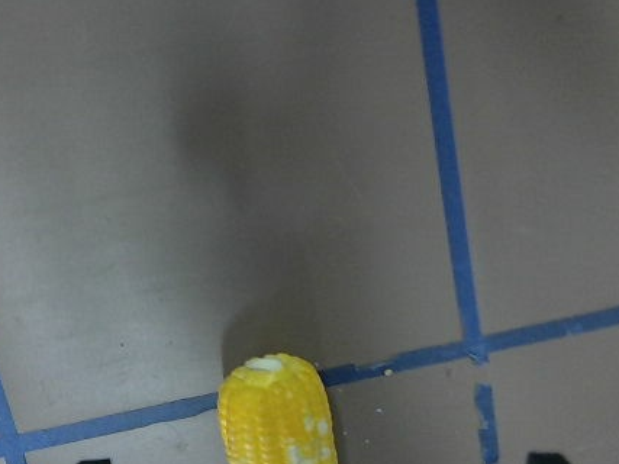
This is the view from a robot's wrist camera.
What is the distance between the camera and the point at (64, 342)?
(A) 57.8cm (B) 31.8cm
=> B
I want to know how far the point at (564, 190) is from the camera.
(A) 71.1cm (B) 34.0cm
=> B
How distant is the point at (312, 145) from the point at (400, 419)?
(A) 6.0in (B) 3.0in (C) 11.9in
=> A
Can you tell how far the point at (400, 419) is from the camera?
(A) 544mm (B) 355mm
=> B
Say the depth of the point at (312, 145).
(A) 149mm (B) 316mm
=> B
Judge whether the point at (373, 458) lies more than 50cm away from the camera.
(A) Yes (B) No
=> B
